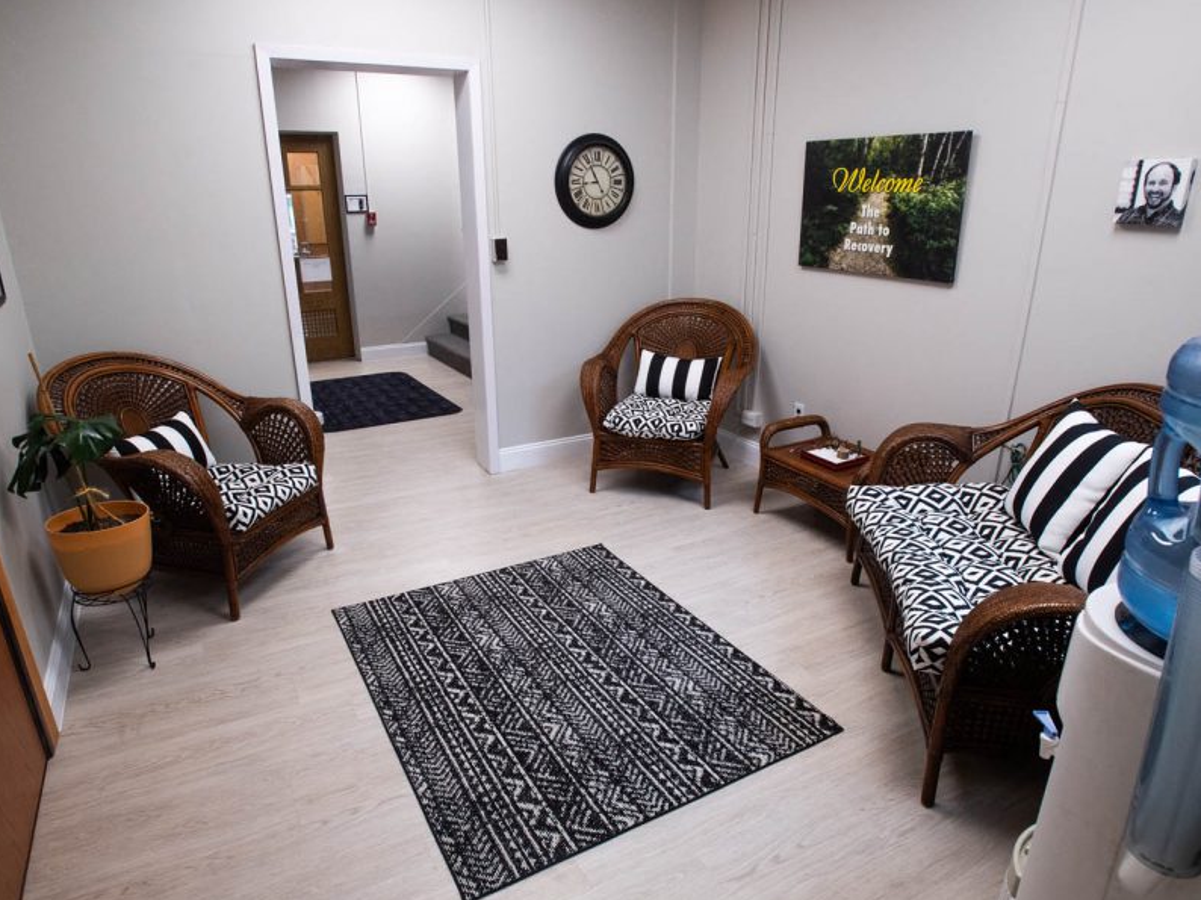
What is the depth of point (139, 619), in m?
2.509
